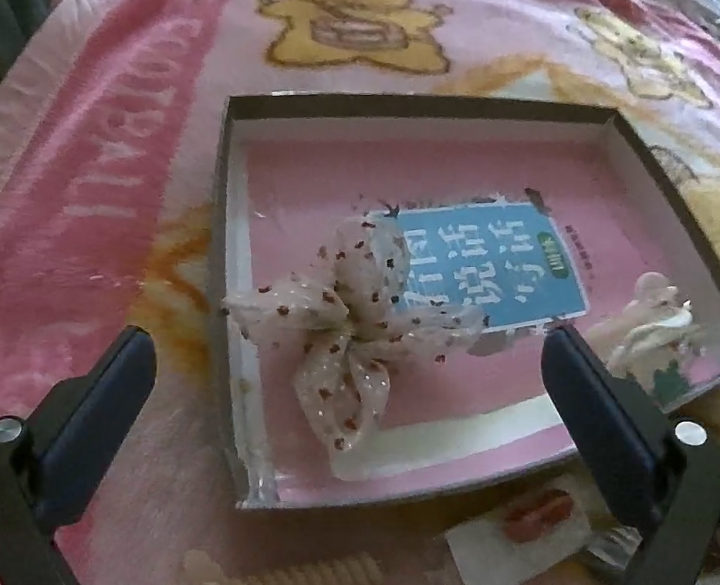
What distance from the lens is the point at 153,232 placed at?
248 millimetres

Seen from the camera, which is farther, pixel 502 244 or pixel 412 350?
pixel 502 244

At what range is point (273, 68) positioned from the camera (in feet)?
1.094

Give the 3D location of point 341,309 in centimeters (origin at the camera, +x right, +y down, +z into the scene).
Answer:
(-0.8, 0.8, 20.7)

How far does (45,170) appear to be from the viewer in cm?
25.2

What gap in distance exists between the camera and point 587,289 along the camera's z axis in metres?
0.268

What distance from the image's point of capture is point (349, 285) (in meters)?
0.218

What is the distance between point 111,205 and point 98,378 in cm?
20.0

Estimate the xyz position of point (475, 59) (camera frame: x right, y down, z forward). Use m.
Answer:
(0.107, -0.206, 0.383)

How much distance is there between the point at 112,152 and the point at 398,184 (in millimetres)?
188

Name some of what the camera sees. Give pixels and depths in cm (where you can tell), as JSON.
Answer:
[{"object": "blanket", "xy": [99, 190], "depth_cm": 25.4}, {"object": "red clip", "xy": [524, 537], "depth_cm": 18.2}, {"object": "shallow pink-lined box", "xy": [231, 242]}]

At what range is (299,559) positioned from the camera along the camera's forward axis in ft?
0.576

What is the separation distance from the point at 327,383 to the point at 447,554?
0.308 ft

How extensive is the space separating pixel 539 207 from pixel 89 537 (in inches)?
12.44

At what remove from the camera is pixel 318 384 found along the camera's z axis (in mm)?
186

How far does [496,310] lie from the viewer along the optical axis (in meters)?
0.251

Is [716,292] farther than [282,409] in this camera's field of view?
Yes

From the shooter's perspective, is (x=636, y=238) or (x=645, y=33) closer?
(x=636, y=238)
